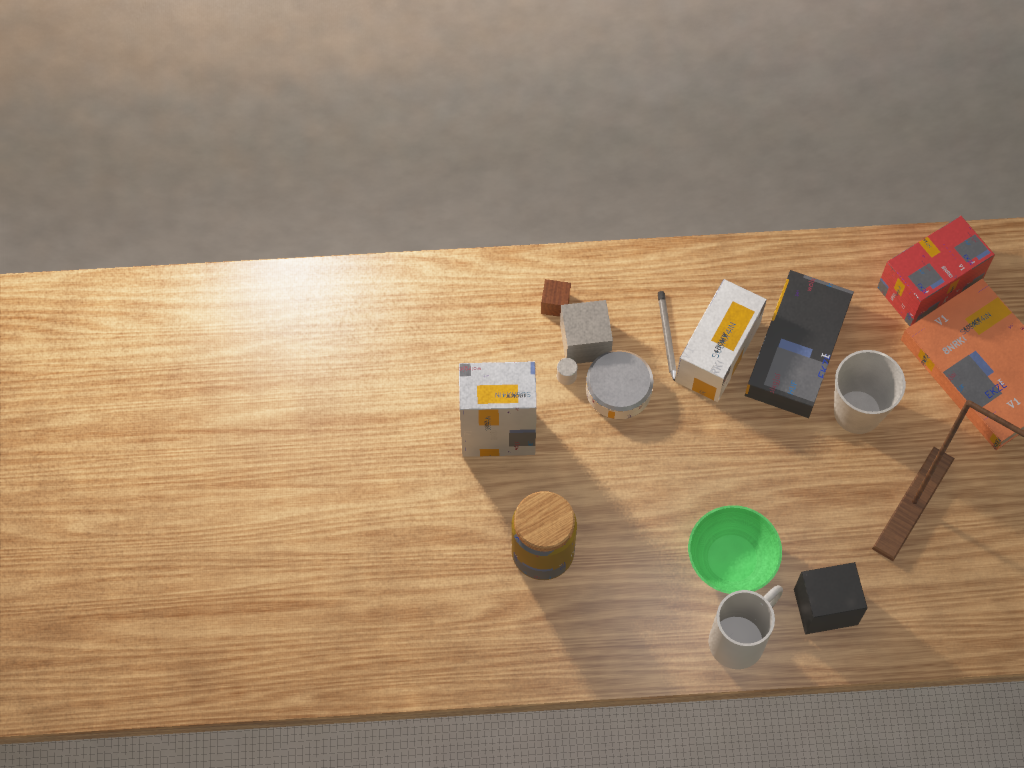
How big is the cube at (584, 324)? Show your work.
Physical size ≈ 7.7 cm
Endpoints: (581, 303), (590, 361)
Size in the image = √((590 - 581)² + (361 - 303)²) = 59 px
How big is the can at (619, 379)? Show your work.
Physical size ≈ 8.9 cm
Endpoints: (619, 350), (619, 418)
Size in the image = 418 - 350 = 68 px
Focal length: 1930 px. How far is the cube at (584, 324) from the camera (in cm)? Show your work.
Depth = focal length × physical size / size in the image = 1930 × 7.7 / 59 = 251.9 cm
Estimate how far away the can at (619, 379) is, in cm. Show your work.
Depth = focal length × physical size / size in the image = 1930 × 8.9 / 68 = 252.6 cm
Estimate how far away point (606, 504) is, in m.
2.42
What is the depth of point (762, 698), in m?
3.02
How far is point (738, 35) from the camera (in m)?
2.59
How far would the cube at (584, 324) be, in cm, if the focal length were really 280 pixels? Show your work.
Depth = focal length × physical size / size in the image = 280 × 7.7 / 59 = 36.5 cm
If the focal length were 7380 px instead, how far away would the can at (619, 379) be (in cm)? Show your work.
Depth = focal length × physical size / size in the image = 7380 × 8.9 / 68 = 965.9 cm
